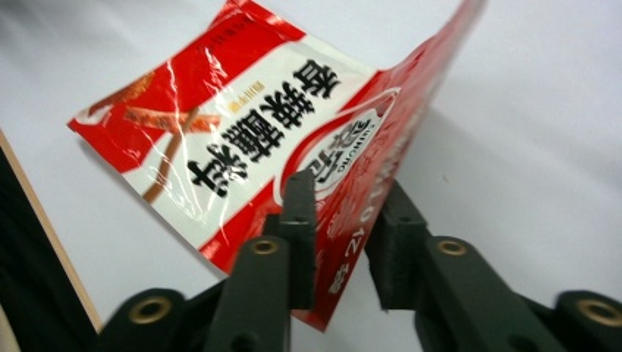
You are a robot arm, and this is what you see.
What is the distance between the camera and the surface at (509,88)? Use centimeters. 19.9 centimeters.
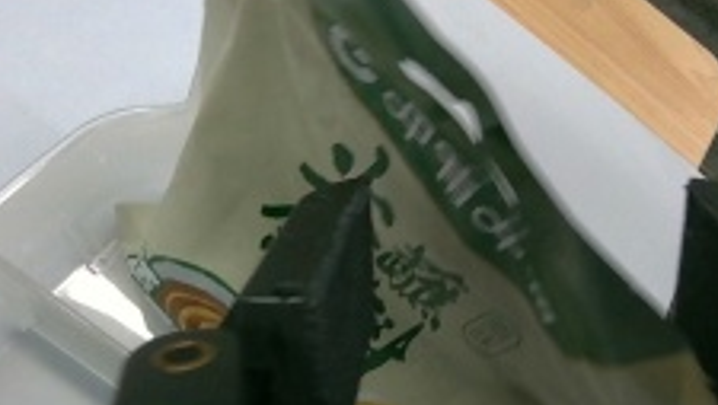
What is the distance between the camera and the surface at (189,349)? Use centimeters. 7.2 centimeters.
